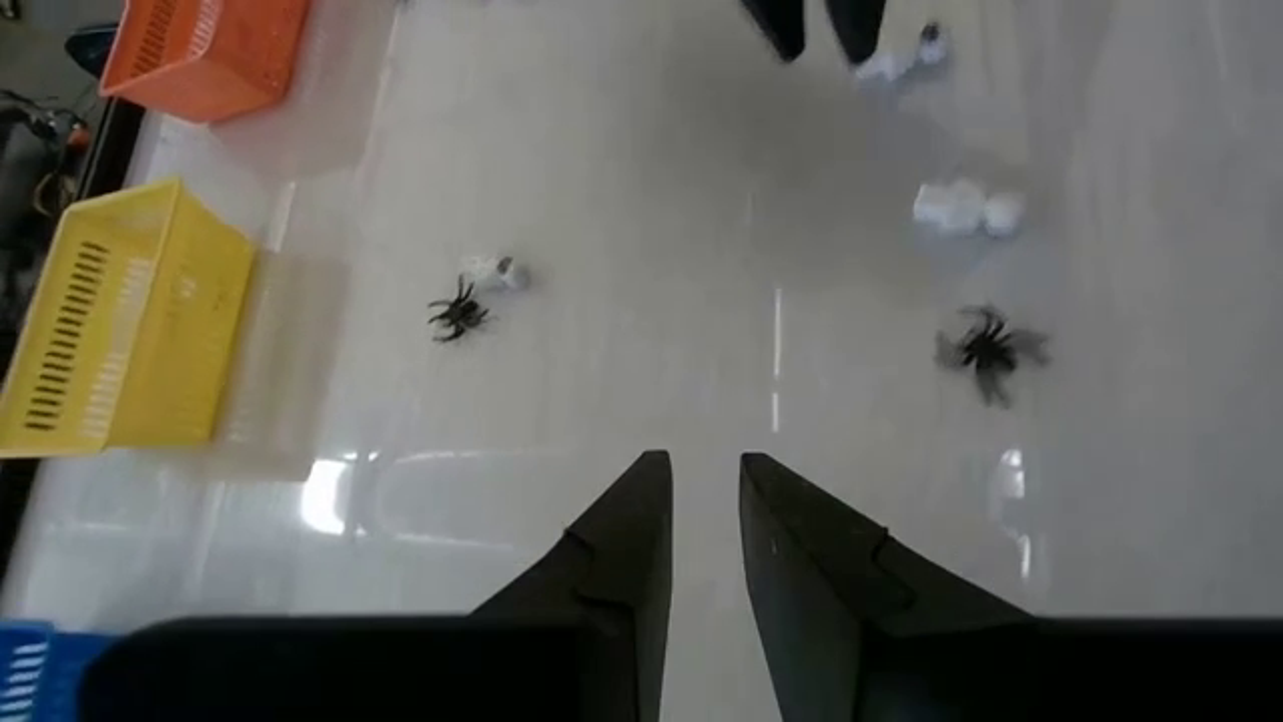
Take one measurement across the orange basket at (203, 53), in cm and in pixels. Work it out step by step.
True span ≈ 12.1 cm
Edges: (109, 61), (293, 61)
Span in the image = 293 - 109 = 184 px
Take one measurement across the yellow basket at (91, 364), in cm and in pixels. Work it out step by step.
True span ≈ 12.3 cm
Edges: (33, 304), (230, 352)
Span in the image = √((230 - 33)² + (352 - 304)²) = 203 px
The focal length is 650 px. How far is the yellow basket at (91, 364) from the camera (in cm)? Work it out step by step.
Depth = focal length · true span / span in the image = 650 · 12.3 / 203 = 39.4 cm
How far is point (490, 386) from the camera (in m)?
0.295
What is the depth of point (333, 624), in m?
0.035
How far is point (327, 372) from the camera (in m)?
0.342
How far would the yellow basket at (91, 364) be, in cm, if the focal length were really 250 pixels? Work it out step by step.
Depth = focal length · true span / span in the image = 250 · 12.3 / 203 = 15.1 cm
